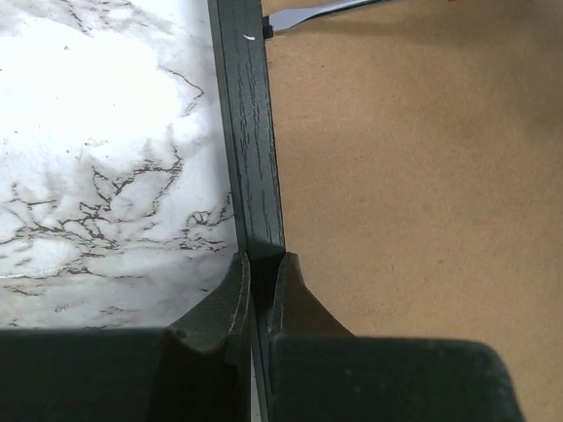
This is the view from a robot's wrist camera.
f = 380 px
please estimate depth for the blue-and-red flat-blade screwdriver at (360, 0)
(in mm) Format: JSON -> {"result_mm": 151}
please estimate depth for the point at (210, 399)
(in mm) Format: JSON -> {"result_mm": 56}
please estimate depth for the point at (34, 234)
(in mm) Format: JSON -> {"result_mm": 130}
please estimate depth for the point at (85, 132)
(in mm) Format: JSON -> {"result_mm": 130}
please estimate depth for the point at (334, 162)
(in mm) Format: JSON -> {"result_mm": 158}
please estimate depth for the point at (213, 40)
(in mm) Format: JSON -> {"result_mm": 133}
